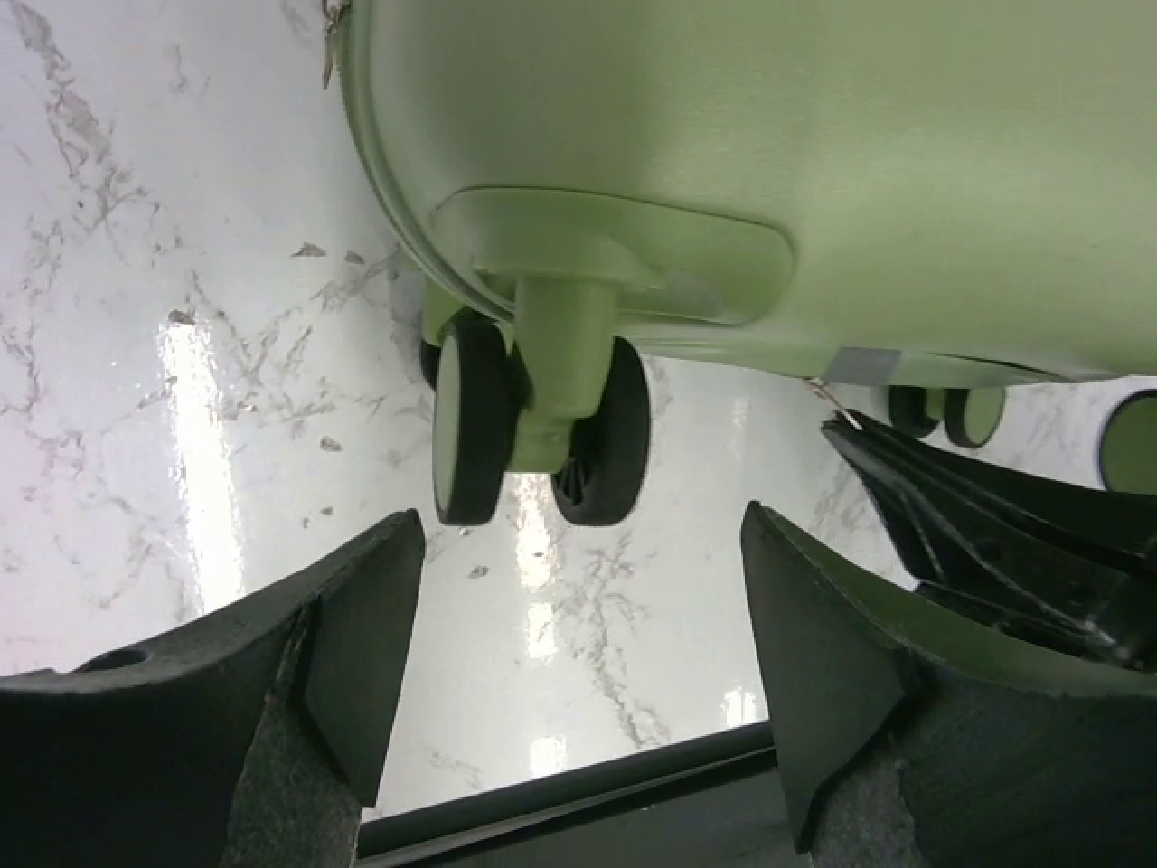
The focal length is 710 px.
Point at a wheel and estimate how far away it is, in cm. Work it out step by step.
Position in the image: (597, 487)
Edge pixels: (578, 524), (643, 373)
Size in pixels = sqrt((643 - 578)^2 + (524 - 373)^2) = 164 px
Real size ≈ 4.6 cm
Distance from the camera = focal length * real size / size in pixels = 710 * 4.6 / 164 = 19.9 cm
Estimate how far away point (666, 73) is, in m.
0.13
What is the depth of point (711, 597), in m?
0.45
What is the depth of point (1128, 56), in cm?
15.7
